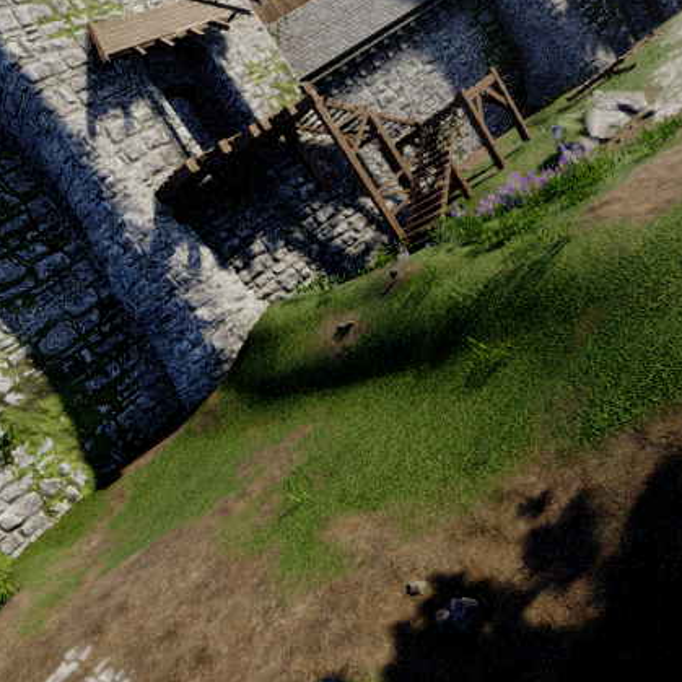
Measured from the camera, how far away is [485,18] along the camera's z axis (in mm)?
29207

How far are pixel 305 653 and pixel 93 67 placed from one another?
1565 centimetres

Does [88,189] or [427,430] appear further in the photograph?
[88,189]

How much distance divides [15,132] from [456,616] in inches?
669

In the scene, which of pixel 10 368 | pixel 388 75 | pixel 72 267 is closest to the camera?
pixel 10 368

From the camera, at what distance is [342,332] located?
11.9 metres

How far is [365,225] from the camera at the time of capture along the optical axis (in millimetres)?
19652

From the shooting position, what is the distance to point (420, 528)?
20.1 feet

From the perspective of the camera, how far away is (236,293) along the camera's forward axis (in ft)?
50.4

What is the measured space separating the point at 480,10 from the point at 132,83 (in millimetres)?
21792

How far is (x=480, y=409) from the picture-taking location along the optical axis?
24.7ft

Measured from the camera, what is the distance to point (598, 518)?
4627 millimetres

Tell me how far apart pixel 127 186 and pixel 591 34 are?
26.3 meters

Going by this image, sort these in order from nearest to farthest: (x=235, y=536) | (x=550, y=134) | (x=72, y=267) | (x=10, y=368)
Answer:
1. (x=235, y=536)
2. (x=10, y=368)
3. (x=72, y=267)
4. (x=550, y=134)

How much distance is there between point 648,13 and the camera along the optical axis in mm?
31156

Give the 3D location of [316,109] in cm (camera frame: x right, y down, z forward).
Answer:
(-91, -769, 1745)

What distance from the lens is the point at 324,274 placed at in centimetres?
1836

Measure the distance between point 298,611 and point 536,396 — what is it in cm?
381

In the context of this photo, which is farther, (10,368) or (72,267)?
(72,267)

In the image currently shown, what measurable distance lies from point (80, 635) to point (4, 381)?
8.73m

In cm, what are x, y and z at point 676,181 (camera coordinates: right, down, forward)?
(472, -228, 812)

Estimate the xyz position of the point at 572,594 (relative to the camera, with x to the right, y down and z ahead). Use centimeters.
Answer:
(175, 197, 425)

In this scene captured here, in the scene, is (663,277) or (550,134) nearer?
(663,277)
